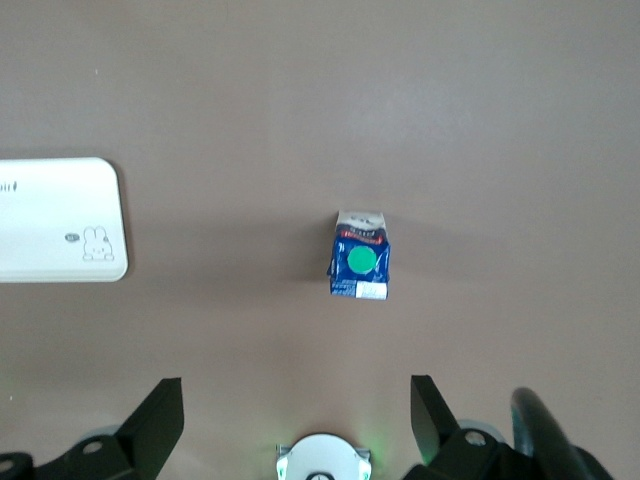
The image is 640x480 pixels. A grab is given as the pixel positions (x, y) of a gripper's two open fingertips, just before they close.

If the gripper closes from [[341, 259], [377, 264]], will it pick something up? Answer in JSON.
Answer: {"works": false, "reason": "too_narrow"}

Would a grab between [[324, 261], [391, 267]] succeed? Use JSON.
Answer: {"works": true}

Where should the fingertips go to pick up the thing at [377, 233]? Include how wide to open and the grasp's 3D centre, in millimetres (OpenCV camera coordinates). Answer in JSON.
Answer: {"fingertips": [[324, 258], [393, 264]], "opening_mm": 90, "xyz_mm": [48, 26, 506]}

